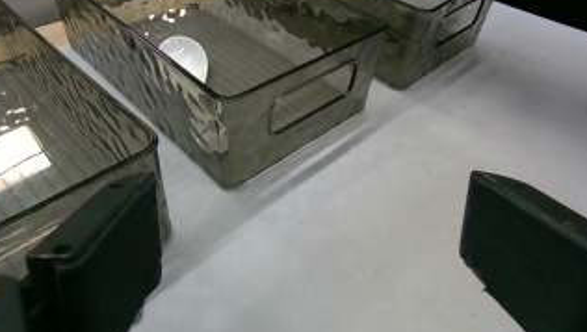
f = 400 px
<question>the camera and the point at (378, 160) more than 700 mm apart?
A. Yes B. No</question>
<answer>B</answer>
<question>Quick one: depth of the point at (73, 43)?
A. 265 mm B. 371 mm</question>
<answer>B</answer>
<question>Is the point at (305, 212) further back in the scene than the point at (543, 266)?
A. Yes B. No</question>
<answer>A</answer>
